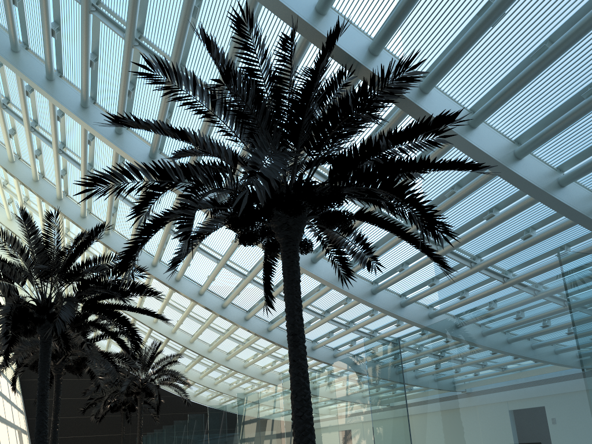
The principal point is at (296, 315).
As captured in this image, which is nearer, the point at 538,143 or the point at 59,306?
the point at 538,143

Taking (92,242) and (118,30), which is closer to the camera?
(118,30)

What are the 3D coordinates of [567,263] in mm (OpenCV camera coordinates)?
(1974, -377, 3665)

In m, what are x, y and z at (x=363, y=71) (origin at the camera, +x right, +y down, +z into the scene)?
(1.01, -3.62, 7.48)

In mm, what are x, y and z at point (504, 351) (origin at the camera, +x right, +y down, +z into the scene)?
(1972, 335, 4769)

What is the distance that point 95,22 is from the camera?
399 inches

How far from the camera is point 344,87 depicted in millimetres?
8239

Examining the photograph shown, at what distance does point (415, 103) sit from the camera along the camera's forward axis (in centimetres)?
761

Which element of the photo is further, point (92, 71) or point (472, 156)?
point (92, 71)

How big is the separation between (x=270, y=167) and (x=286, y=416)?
4735mm

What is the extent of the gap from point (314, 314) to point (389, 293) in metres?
3.27

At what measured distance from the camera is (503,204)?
9.78m

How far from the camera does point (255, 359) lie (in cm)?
2301

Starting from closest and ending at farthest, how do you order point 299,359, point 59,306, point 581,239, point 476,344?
point 476,344
point 299,359
point 59,306
point 581,239

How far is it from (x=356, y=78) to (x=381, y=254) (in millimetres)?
4686

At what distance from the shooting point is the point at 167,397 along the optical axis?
35208mm

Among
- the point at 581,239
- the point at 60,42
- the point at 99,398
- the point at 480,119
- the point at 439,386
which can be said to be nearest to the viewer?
the point at 439,386

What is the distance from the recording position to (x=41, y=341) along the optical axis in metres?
10.6

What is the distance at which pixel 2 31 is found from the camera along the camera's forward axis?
1175 cm

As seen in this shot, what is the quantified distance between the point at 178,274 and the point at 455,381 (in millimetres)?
13693

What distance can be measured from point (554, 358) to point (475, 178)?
5593 millimetres

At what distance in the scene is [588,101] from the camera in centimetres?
698

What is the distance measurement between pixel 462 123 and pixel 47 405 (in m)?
9.40
